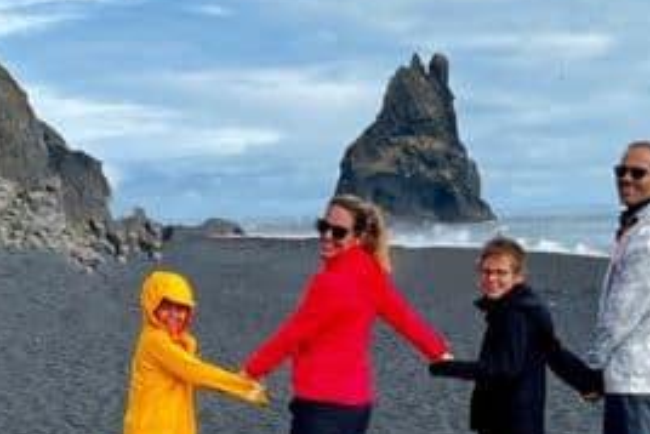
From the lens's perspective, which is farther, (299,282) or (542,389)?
(299,282)

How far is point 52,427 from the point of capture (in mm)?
17424

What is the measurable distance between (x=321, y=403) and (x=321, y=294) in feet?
2.23

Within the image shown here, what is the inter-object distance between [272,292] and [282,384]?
73.4 ft

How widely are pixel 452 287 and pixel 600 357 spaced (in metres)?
41.3

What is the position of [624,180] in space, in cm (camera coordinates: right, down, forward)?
(196, -24, 883)

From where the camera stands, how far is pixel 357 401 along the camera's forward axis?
8.42 metres

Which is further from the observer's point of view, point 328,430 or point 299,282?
point 299,282

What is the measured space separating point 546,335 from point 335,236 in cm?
174

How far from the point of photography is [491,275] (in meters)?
9.05

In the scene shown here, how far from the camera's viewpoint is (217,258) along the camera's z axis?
75770 mm

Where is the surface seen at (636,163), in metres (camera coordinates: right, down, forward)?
(2.01, -0.34, 8.73)

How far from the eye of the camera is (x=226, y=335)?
100 ft

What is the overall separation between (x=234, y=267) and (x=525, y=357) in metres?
55.9

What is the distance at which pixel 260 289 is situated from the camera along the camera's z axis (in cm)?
4767

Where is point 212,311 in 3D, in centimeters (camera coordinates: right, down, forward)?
(-310, 262, 3762)

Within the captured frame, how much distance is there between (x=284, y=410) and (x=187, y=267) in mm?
44311

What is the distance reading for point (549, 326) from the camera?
29.8 ft

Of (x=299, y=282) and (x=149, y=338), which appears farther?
(x=299, y=282)

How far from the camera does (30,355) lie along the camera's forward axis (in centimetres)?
2497

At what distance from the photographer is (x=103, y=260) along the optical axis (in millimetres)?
61364
